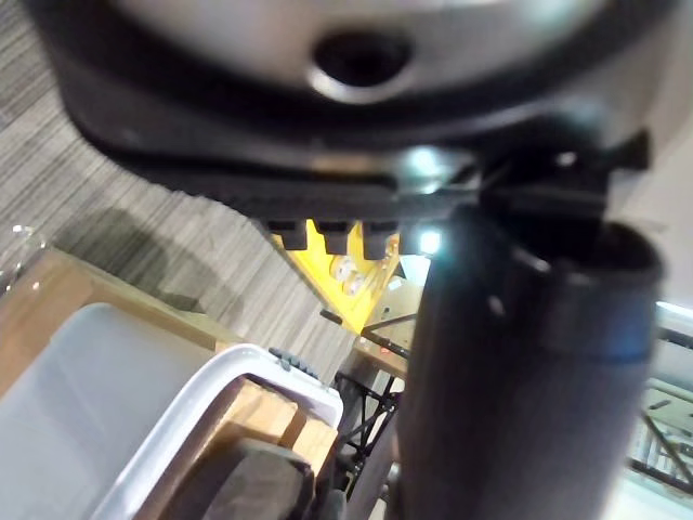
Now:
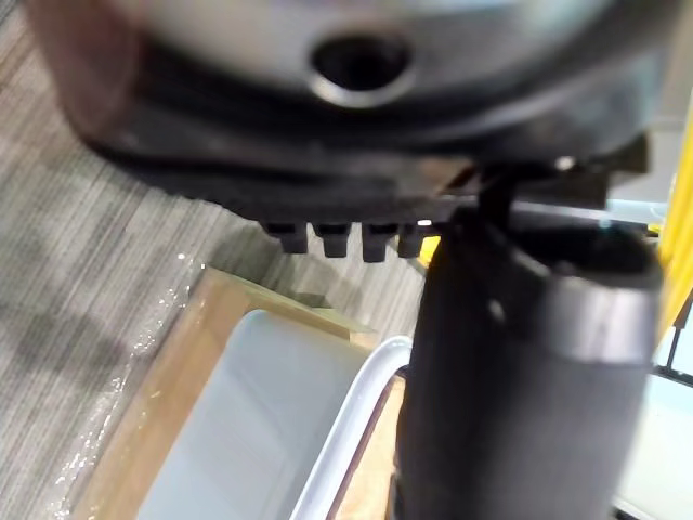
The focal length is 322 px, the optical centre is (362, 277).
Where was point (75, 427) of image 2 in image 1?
out of view
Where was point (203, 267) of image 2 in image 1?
[43, 245]
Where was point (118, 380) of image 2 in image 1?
out of view
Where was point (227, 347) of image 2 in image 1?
[53, 340]
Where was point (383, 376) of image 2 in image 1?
[222, 381]
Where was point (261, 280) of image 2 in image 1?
[120, 271]
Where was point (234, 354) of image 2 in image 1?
[59, 350]
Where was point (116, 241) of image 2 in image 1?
out of view
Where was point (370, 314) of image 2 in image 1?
[249, 325]
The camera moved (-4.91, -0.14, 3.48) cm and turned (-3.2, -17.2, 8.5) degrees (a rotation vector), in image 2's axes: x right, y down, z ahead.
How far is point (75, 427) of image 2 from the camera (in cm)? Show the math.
Same point in image 1: out of view, so can't triangulate
Depth by eye: about 60.1 cm
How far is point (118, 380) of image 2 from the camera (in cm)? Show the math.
Same point in image 1: out of view, so can't triangulate
Depth by eye: about 63.8 cm
